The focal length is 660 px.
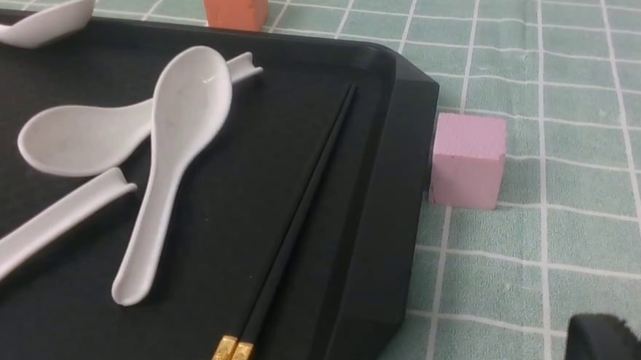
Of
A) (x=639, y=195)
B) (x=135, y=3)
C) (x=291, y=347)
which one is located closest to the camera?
(x=291, y=347)

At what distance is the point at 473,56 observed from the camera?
17.45 inches

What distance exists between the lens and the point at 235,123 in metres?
0.38

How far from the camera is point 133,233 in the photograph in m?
0.31

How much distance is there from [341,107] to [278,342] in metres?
0.17

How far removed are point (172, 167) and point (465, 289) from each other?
0.16m

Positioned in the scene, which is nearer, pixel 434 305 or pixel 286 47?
pixel 434 305

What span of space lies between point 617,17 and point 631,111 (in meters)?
0.12

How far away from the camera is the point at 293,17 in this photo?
487 mm

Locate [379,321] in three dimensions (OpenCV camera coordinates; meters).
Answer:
(0.023, 0.054, 0.249)

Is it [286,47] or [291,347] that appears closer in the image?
[291,347]

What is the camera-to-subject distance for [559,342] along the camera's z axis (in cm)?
27.0

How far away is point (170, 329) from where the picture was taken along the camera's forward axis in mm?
277

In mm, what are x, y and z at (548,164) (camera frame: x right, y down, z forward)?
(125, -8, 357)

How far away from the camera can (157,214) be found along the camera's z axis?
32.2cm

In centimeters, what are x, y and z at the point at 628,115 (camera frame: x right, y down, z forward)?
(18.4, -3.9, 39.0)

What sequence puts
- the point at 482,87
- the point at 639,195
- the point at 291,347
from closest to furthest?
the point at 291,347 → the point at 639,195 → the point at 482,87

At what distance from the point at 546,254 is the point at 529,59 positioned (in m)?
0.18

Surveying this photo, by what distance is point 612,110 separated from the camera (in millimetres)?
393

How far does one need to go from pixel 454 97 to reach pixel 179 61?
0.17m

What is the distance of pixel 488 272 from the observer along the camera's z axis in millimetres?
300

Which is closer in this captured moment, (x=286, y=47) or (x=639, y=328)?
(x=639, y=328)

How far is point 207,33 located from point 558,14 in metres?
0.26
